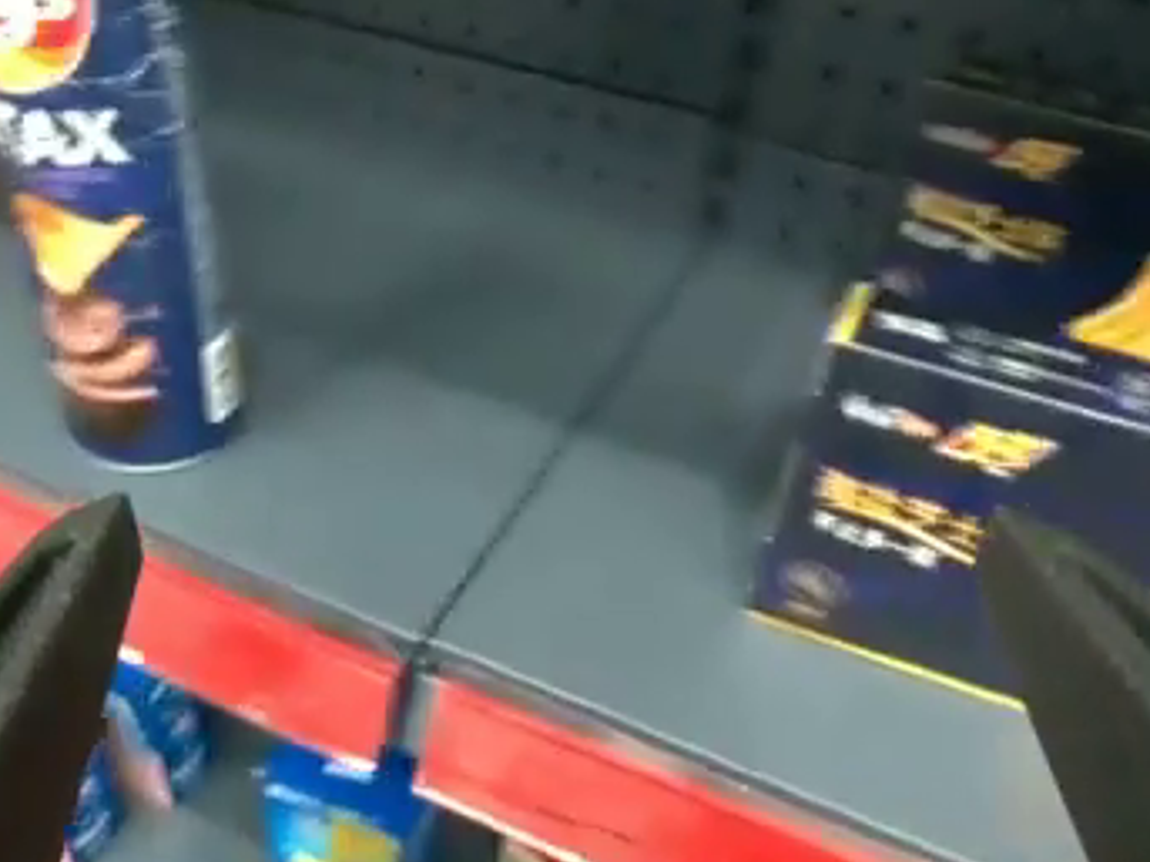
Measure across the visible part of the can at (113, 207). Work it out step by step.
Actual size ≈ 5.8 cm
Edge pixels: (18, 222), (206, 193)
Size in the image = √((206 - 18)² + (222 - 193)²) = 190 px
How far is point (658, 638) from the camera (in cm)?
36.3
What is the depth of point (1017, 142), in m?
0.442
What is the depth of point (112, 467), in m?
0.403
